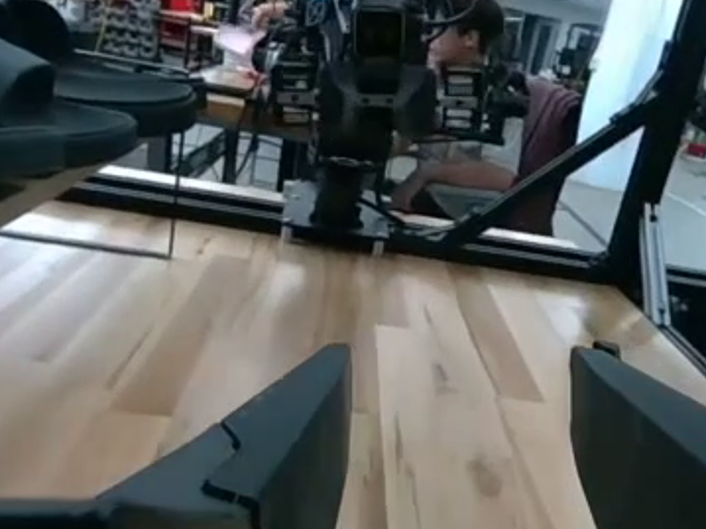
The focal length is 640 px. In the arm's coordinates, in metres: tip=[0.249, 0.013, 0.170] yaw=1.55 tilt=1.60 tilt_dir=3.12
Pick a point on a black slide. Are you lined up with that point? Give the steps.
Black slide: at (0, 75)
Where the gripper would land if lowered straight down: below the picture
Gap right in the picture ≈ -0.214 m
Gap up in the picture ≈ 0.222 m
Picture right, in the arm's axes = (cos(yaw), sin(yaw)) = (cos(1.55), sin(1.55)) = (0.021, 1.000)
Picture up, in the arm's axes = (-sin(yaw), cos(yaw)) = (-1.000, 0.021)
Move = gap right × picture right + gap up × picture up = -0.214 × (0.021, 1.000) + 0.222 × (-1.000, 0.021) = (-0.226, -0.209) m
Target = tip + move = (0.249, 0.013) + (-0.226, -0.209) = (0.023, -0.196) m
Length of the move = √((-0.226)² + (-0.209)²) = 0.308 m
Lined up (within 0.02 m)? 0.308 ≥ 0.02, so no
